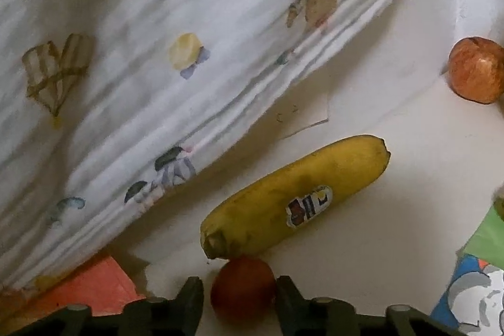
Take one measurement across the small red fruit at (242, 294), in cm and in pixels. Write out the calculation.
Actual size ≈ 3.2 cm
Endpoints: (242, 256), (242, 325)
Size in pixels = 325 − 256 = 69 px
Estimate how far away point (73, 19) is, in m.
0.10
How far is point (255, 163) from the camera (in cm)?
22.0
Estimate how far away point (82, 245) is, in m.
0.15
